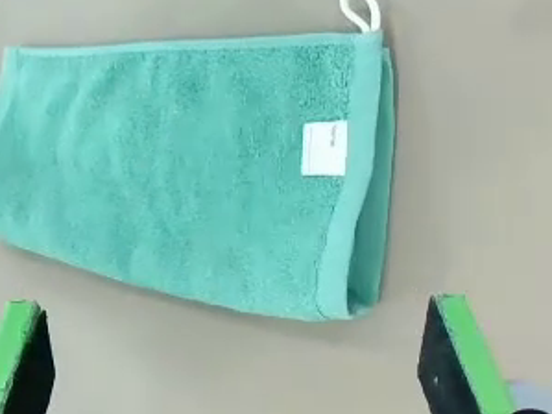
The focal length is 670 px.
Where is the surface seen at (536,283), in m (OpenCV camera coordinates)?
(0.139, 0.043, 0.338)

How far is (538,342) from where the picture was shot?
1.103ft

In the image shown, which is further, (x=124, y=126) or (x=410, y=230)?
(x=124, y=126)

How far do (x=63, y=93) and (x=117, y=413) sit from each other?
0.25m

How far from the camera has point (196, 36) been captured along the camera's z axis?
0.45m

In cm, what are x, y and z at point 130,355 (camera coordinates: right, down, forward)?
(-10.4, 11.0, 47.2)

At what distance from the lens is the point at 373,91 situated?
368 millimetres

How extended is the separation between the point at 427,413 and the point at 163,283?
19.1cm

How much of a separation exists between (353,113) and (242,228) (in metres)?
0.10

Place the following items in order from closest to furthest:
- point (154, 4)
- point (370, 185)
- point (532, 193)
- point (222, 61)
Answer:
point (532, 193) < point (370, 185) < point (222, 61) < point (154, 4)

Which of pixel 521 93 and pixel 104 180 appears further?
pixel 104 180

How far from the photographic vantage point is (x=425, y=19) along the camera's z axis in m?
0.37

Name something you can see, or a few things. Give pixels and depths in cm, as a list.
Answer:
- towel [194, 169]: 44.1 cm

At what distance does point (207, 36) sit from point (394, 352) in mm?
241

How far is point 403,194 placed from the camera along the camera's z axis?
376mm

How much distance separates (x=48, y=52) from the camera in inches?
20.32

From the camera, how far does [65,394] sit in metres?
0.50

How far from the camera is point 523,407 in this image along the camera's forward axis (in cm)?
10.2
